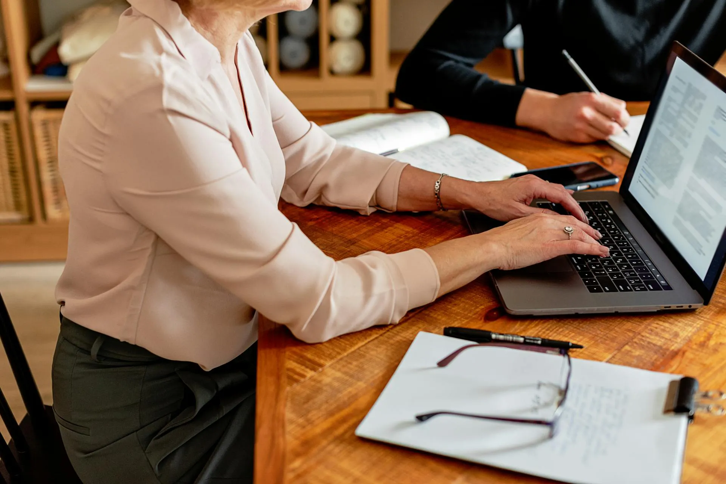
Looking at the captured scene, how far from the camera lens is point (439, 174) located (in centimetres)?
123

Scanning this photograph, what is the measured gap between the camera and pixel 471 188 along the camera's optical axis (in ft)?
3.93

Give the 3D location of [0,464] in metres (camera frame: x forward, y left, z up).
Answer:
(1.06, 0.54, -0.33)

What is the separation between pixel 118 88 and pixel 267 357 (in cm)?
36

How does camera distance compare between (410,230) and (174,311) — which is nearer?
(174,311)

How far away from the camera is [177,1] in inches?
36.3

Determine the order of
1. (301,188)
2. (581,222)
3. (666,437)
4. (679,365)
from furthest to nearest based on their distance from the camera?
(301,188) > (581,222) > (679,365) > (666,437)

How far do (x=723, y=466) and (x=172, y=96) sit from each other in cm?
70

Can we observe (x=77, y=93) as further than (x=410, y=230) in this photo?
No

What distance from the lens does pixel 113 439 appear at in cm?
101

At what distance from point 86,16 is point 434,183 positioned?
6.26 feet

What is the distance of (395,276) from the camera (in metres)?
0.93

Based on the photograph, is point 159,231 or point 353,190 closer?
point 159,231

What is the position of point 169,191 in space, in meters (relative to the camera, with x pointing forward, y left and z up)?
(0.82, 0.22, 0.06)

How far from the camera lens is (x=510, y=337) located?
0.86 m

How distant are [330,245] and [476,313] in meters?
0.28

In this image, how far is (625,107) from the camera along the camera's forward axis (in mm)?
1533

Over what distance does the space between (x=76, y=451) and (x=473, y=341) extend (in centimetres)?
61

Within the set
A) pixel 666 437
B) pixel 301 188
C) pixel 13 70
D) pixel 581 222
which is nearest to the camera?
pixel 666 437

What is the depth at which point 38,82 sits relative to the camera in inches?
99.8

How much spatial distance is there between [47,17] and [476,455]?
8.91 ft

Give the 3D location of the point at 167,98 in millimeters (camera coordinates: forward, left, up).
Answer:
(809, 223, 164)

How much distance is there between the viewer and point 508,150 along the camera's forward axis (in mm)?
1481
